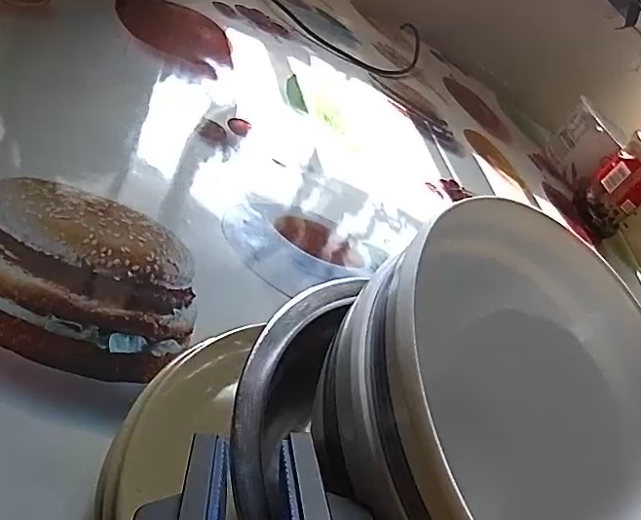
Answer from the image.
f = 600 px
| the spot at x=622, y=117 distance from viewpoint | 31 inches. |
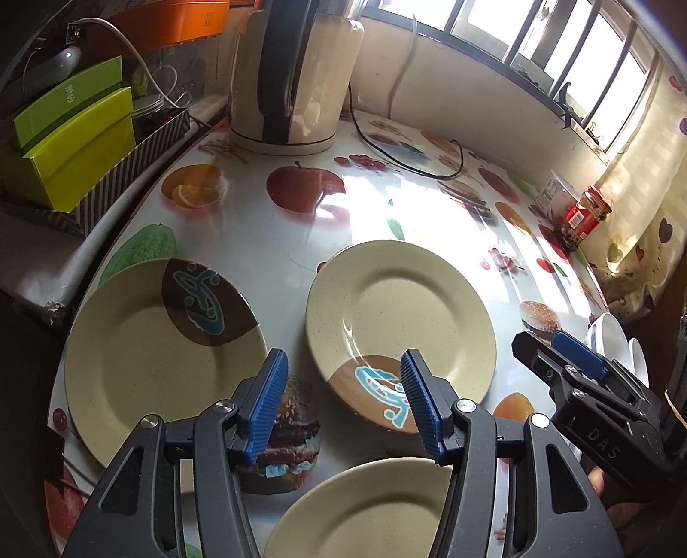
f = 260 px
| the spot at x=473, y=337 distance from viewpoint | 7 inches. |
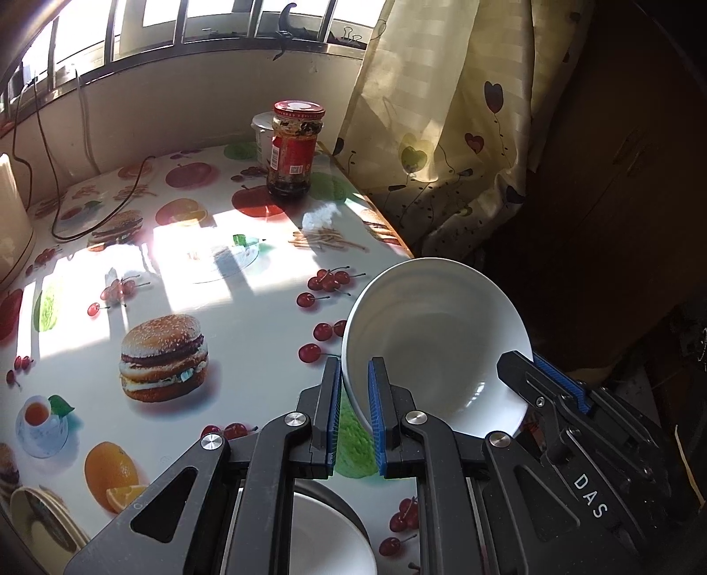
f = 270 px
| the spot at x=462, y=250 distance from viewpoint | 21 inches. |
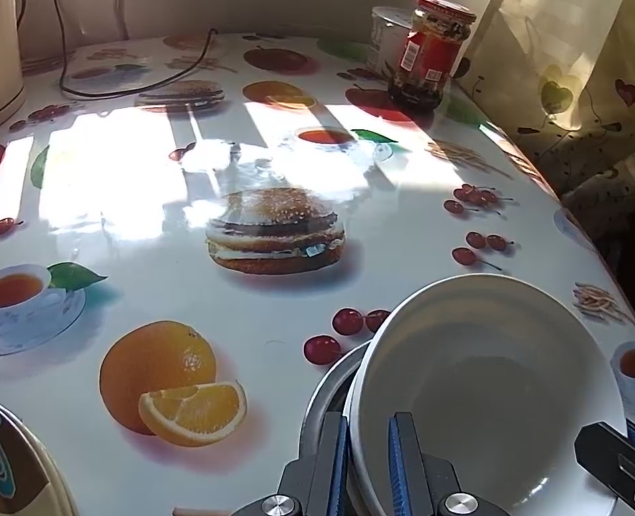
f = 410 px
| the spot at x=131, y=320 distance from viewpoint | 8 inches. |
